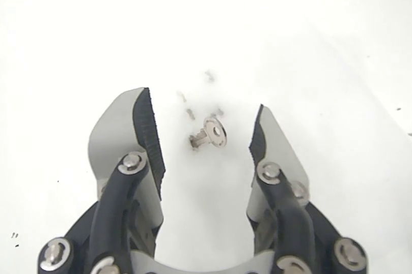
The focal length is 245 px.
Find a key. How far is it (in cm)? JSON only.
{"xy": [208, 135], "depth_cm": 15.7}
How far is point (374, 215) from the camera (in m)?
0.136
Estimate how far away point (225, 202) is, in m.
0.151
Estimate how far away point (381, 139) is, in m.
0.143
